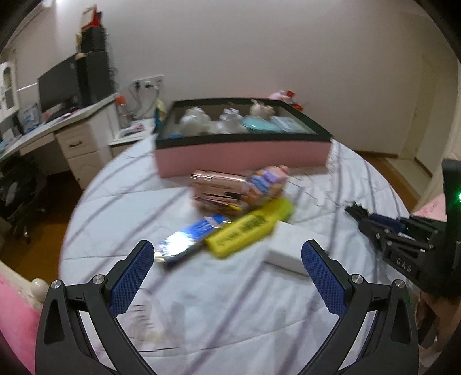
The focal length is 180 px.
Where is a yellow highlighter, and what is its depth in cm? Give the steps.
Position in the image: (256, 224)
Edge pixels: (244, 215), (258, 239)
Span in the image = √((258 - 244)² + (239 - 215)²) = 28 px
Real span ≈ 2.7 cm
Distance from the camera = focal length · real span / span in the image = 180 · 2.7 / 28 = 17.4 cm
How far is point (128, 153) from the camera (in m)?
0.297
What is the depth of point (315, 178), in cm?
24.4
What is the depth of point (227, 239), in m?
0.158
